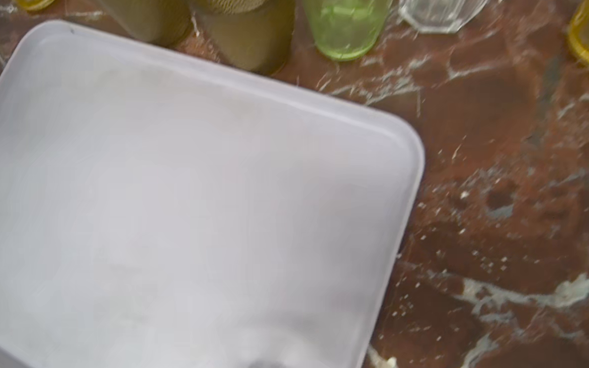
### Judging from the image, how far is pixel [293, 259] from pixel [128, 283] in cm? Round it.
Just about 13 centimeters.

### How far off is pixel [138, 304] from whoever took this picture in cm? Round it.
Somewhere near 25 centimeters.

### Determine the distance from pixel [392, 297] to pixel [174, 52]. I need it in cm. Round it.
About 26 centimeters apart.

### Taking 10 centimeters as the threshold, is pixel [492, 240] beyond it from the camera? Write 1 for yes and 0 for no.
1

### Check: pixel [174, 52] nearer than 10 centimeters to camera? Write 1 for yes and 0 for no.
0

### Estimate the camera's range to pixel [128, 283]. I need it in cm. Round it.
Pixel [128, 283] sits about 25 centimeters away.

